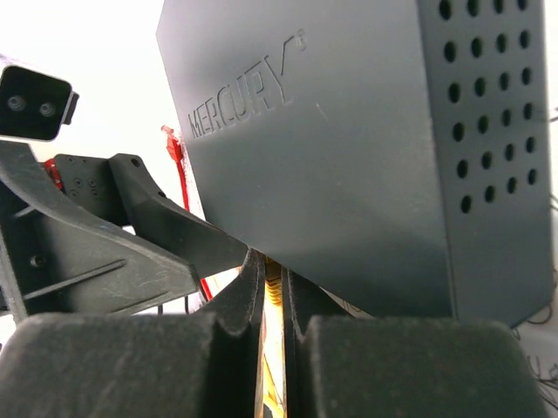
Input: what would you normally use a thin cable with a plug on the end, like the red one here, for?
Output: it's normally used to connect electronic devices to each other.
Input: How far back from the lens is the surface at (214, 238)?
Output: approx. 20.7 centimeters
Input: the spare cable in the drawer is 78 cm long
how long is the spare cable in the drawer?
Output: 78 cm
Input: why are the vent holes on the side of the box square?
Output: they aren't square, the holes are round or oval.
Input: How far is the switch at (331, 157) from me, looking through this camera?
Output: approx. 6.5 centimeters
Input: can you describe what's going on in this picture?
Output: a black gripper is right up against a dark grey box with a brand name pressed into its top and rows of round holes on one side. a red cable and a yellow cable are partly visible behind the gripper. the background is mostly white, with some thin dark lines near the right edge.
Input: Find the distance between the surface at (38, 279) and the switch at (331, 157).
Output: approx. 16.5 centimeters
